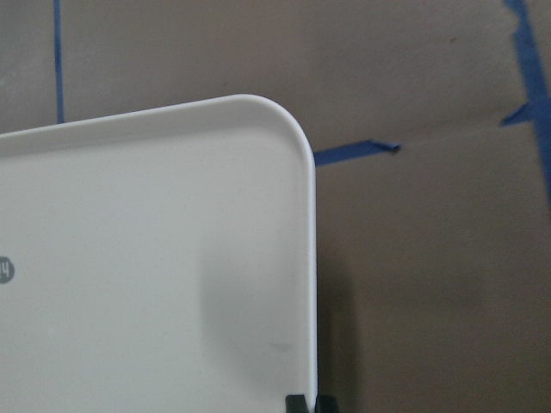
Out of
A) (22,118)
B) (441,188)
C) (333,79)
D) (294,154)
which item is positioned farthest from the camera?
(22,118)

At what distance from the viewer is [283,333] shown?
200 millimetres

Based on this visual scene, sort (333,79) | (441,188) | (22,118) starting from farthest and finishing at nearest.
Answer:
(22,118), (333,79), (441,188)

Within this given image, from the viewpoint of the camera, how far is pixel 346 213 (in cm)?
25.6

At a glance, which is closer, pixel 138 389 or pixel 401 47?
pixel 138 389

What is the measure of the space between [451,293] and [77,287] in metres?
0.21

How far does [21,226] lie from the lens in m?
0.25

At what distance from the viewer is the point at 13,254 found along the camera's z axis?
0.25 m

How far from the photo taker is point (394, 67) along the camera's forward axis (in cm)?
24.8

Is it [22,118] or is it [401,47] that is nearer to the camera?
[401,47]

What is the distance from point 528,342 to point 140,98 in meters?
0.34

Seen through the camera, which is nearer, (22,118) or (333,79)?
(333,79)

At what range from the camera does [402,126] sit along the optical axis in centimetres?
24.3

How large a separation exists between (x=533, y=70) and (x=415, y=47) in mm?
66

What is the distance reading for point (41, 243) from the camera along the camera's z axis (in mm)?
244

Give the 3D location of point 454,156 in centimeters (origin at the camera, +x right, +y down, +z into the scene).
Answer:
(10.2, -2.8, 22.9)

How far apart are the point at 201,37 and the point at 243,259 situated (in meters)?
0.21

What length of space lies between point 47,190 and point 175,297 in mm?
109

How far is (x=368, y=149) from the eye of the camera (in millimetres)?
253

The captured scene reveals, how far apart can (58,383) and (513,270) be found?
0.873 feet

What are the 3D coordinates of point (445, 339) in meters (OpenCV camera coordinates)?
(0.095, 0.076, 0.224)

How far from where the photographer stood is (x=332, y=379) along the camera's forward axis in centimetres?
25.2

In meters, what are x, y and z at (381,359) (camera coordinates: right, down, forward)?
(0.063, 0.093, 0.239)
